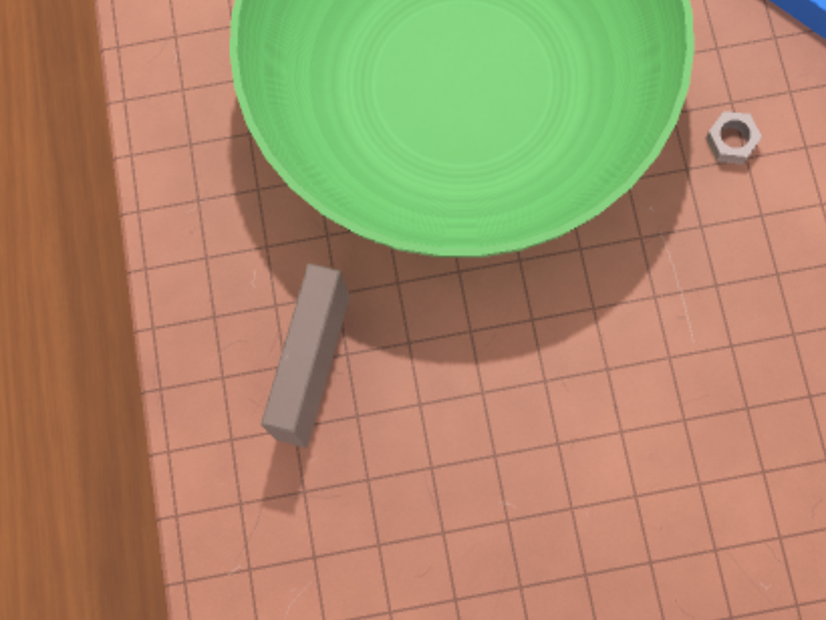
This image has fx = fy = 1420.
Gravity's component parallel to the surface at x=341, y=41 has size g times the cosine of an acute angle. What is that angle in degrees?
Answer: 58 deg.
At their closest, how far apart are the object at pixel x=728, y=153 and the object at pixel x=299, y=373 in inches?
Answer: 6.5 inches.
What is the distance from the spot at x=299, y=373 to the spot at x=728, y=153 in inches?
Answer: 8.0 inches.
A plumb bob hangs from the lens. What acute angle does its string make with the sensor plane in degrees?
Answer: 77 deg.
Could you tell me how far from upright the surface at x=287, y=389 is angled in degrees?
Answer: 90 deg.
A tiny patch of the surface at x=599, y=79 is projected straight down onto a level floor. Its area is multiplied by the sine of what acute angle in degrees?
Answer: 57 deg.
